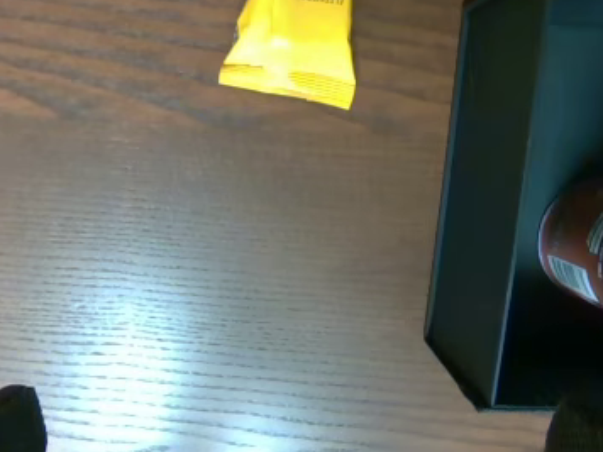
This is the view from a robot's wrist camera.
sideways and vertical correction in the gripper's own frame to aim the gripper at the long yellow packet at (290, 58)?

left by 1 mm; up by 28 mm

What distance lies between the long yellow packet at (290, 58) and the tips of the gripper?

197 mm

